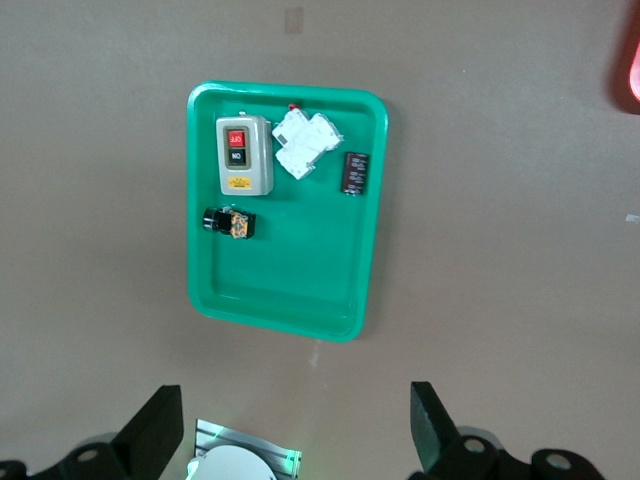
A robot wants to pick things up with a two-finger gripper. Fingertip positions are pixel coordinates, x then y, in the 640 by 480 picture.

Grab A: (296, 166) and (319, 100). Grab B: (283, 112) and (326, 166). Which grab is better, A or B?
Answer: B

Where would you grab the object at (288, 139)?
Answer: [[281, 116], [332, 162]]

